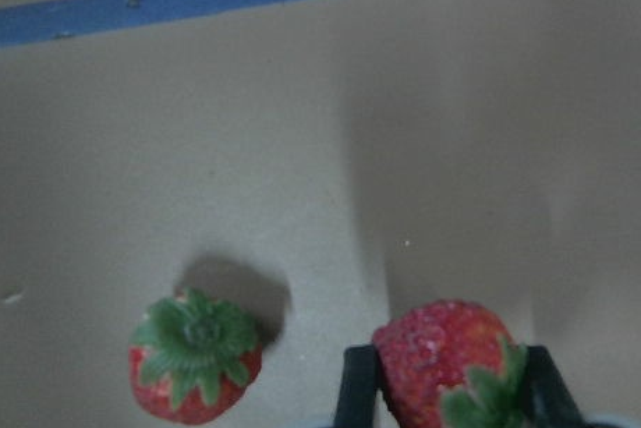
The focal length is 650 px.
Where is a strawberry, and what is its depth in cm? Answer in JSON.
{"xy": [453, 361], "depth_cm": 13.6}
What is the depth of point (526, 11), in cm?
16.1
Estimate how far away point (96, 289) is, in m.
0.179
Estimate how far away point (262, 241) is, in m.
0.174
